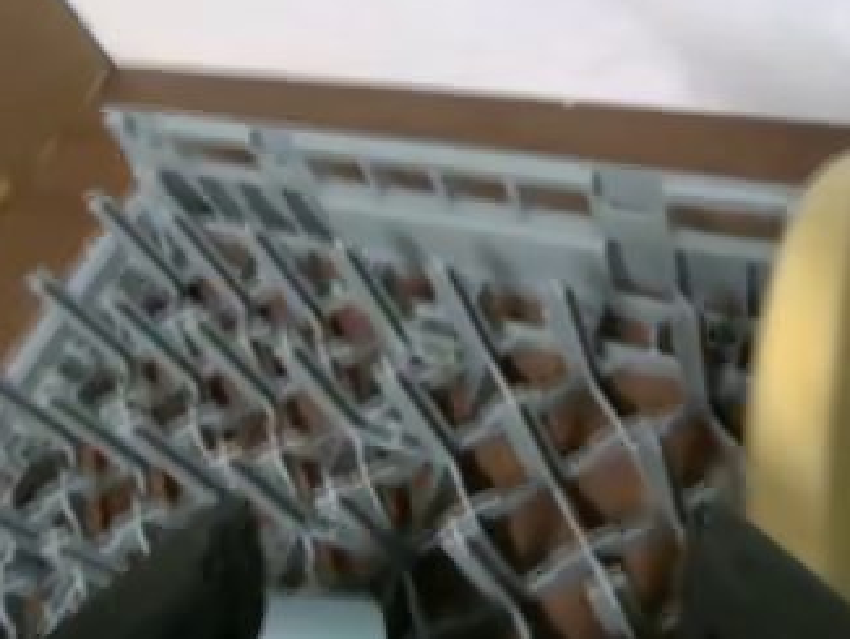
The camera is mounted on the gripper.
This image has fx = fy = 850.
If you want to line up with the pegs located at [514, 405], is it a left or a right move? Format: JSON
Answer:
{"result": "right"}
